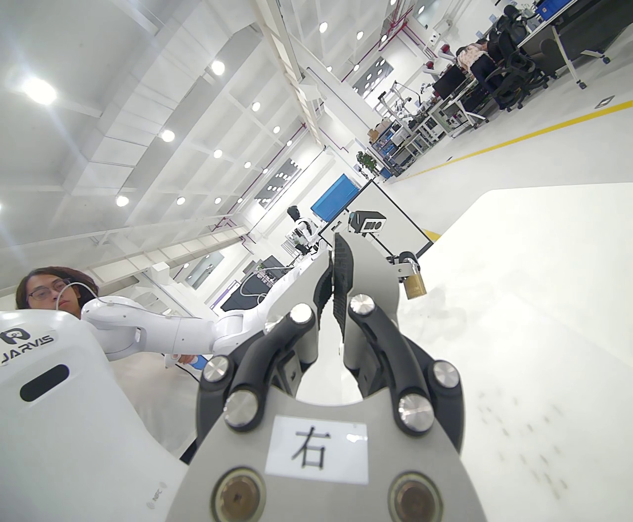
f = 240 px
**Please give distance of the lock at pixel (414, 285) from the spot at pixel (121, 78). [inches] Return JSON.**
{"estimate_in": 140.8}

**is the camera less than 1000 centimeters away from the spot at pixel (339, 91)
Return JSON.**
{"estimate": true}

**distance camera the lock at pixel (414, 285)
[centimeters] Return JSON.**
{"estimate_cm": 36.0}

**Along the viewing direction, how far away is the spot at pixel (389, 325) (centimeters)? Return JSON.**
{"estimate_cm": 7.8}

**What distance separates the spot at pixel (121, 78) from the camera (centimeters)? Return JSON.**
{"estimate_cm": 235.9}

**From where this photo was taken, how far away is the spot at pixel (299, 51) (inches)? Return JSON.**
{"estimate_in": 150.8}

